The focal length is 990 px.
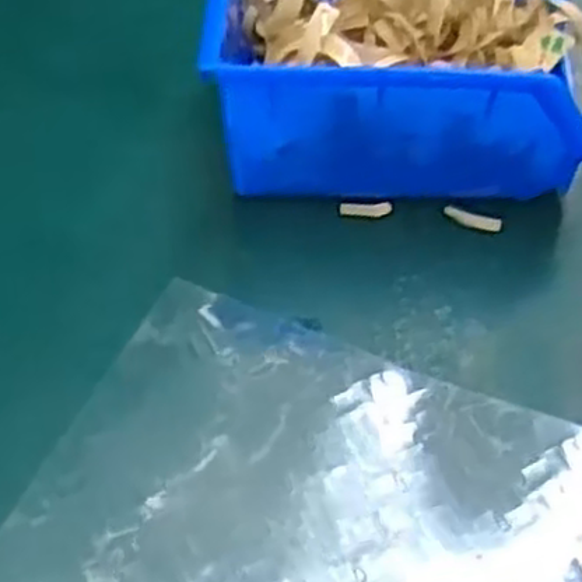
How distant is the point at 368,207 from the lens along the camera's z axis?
38.5 cm

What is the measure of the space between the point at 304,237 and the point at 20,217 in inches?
4.33

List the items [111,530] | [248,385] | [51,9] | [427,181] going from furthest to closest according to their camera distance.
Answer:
[51,9]
[427,181]
[248,385]
[111,530]

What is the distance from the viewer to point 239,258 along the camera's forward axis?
369 millimetres

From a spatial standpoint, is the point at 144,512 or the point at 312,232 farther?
the point at 312,232

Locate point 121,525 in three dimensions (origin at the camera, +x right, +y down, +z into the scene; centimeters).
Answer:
(-5.4, 7.4, 30.8)

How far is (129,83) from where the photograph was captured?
16.44 inches

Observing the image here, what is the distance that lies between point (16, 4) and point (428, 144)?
0.208m

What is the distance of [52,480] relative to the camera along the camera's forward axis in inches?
12.48

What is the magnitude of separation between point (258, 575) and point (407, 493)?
0.055 m

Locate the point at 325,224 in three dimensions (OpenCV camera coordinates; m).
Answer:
(0.013, -0.025, 0.382)

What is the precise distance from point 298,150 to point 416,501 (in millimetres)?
132

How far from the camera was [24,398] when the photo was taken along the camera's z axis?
0.334m

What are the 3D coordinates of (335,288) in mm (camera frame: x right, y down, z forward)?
(16, -1, 364)

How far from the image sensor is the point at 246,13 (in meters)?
0.387

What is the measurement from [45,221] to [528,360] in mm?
188

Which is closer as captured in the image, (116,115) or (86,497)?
(86,497)

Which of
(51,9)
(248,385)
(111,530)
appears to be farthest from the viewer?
(51,9)

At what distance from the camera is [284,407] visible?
334mm

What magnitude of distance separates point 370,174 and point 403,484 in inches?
4.69

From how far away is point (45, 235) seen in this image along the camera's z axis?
0.378m

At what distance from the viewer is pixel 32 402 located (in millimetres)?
333

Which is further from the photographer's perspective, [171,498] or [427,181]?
[427,181]
